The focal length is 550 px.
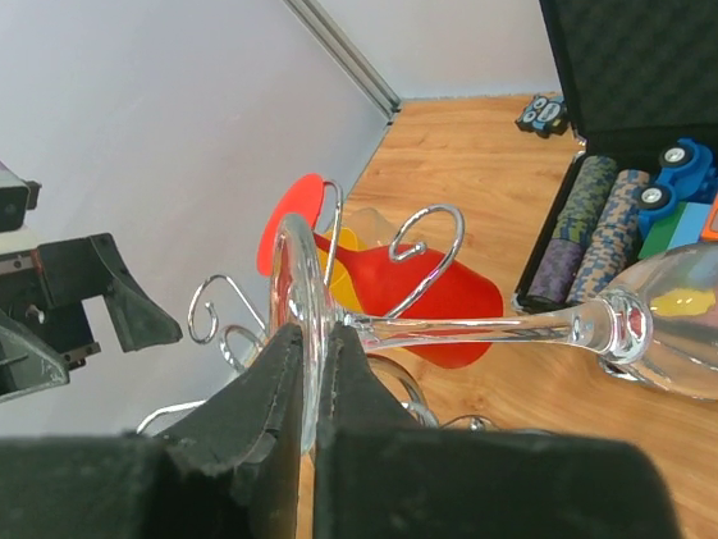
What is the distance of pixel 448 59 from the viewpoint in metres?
0.849

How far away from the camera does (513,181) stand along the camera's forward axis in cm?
73.1

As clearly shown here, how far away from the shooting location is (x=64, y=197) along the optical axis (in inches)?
29.50

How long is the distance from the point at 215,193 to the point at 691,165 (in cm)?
65.7

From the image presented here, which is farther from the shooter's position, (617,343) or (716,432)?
(716,432)

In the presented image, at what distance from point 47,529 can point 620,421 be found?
54.2cm

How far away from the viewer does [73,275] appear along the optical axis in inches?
16.61

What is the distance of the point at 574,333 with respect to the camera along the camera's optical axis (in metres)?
0.184

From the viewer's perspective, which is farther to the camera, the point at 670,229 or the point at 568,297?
the point at 568,297

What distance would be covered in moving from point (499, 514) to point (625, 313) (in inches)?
6.71

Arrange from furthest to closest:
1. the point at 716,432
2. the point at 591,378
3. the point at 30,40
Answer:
the point at 30,40
the point at 591,378
the point at 716,432

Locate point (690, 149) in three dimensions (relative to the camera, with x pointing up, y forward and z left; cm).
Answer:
(10.8, 50.8, -29.8)

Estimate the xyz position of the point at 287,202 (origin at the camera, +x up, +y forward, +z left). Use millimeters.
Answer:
(45, 374, 49)

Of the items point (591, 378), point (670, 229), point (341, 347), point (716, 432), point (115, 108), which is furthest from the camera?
point (115, 108)

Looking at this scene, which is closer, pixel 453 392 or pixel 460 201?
pixel 453 392

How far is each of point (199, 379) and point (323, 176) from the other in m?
0.426

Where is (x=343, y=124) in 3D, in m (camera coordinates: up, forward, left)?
(0.264, 1.006, 0.029)

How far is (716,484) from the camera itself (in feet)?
1.414

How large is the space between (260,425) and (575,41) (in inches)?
23.75

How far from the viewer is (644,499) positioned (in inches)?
1.30

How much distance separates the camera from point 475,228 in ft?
2.390

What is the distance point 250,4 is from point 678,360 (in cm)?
85.6

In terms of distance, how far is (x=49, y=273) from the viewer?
40.9cm
